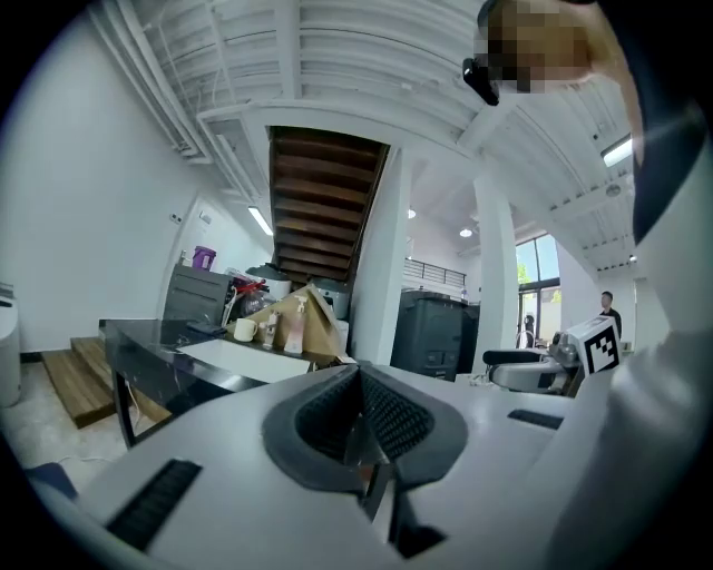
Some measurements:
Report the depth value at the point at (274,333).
It's about 73.1 centimetres away.
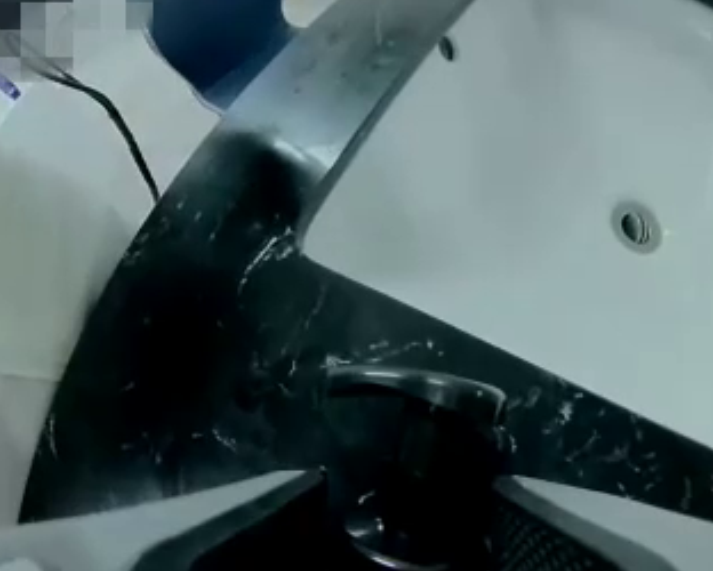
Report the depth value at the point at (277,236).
It's about 16.2 centimetres away.
